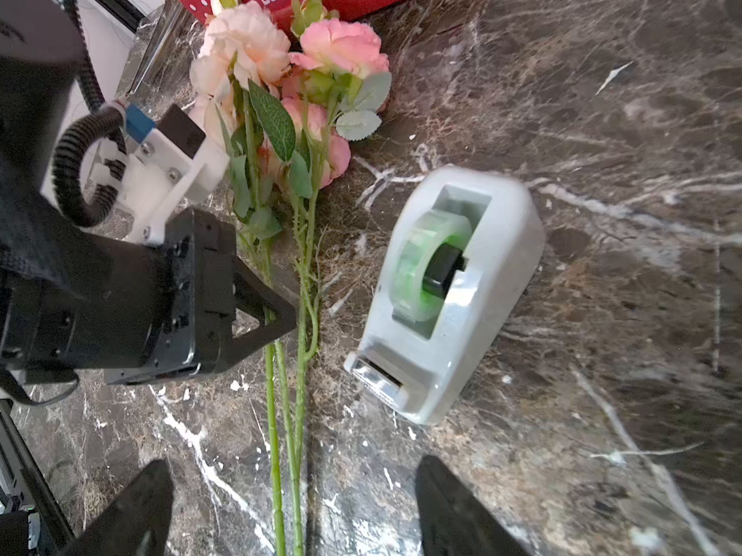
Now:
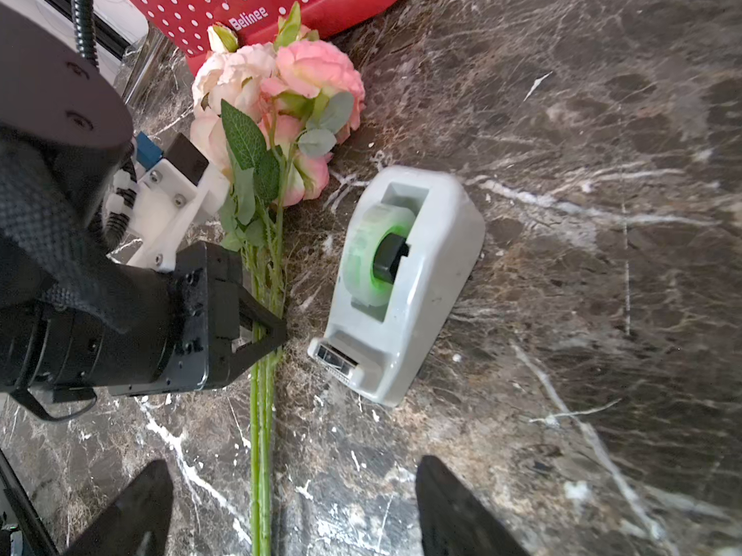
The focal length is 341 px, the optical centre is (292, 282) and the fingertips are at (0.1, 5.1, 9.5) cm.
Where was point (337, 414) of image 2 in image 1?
[369, 428]
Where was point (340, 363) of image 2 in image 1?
[380, 380]
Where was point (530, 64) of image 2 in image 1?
[605, 52]
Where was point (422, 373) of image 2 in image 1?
[466, 393]
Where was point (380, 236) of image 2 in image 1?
[433, 246]
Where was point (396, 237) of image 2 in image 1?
[451, 249]
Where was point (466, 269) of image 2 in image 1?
[522, 283]
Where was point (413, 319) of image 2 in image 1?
[464, 337]
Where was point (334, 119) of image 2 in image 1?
[369, 100]
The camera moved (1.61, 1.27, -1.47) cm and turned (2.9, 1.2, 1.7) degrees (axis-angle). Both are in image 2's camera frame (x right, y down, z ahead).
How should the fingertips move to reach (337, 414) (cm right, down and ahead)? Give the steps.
Same point in image 1: (369, 428)
Lens distortion: small
With the camera's turn undone = (369, 428) rotated by (-2.9, -1.2, -1.7) degrees = (368, 446)
Parallax in y = 446 - 414 = 32 px
Pixels from centre = 446 - 282 = 164 px
Depth = (focal length · move down - pixels from centre · move ahead) / parallax = (341 · 1.27 - 164 · (-1.47)) / 32 = (433.07 - (-241.08)) / 32 = 674.15 / 32 = 21.1 cm
Right of the camera ≈ 2.8 cm
Down from the camera ≈ 7.7 cm
From the fingertips = (right, down, depth) - fingertips = (2.8, 7.7, 21.1) - (0.1, 5.1, 9.5) = (2.7, 2.6, 11.6) cm
Between the fingers? no
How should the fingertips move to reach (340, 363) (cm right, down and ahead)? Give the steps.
Same point in image 1: (380, 380)
Lens distortion: small
With the camera's turn undone = (380, 380) rotated by (-2.9, -1.2, -1.7) degrees = (377, 396)
Parallax in x = 377 - 340 = 37 px
Pixels from centre = 377 - 292 = 85 px
Depth = (focal length · move right - pixels from centre · move ahead) / parallax = (341 · 1.61 - 85 · (-1.47)) / 37 = (549.01 - (-124.95)) / 37 = 673.96 / 37 = 18.2 cm
Right of the camera ≈ 2.6 cm
Down from the camera ≈ 4.0 cm
From the fingertips = (right, down, depth) - fingertips = (2.6, 4.0, 18.2) - (0.1, 5.1, 9.5) = (2.5, -1.1, 8.7) cm
Between the fingers? no
